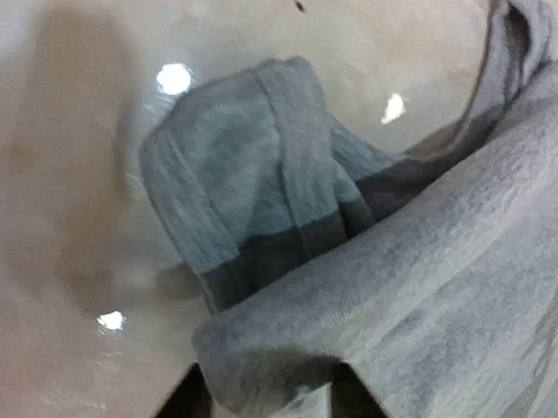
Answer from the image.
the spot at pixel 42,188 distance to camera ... 9 centimeters
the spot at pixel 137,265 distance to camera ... 10 centimeters
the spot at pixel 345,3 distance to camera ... 10 centimeters
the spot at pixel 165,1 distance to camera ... 8 centimeters
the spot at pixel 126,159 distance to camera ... 9 centimeters
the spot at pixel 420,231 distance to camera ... 9 centimeters
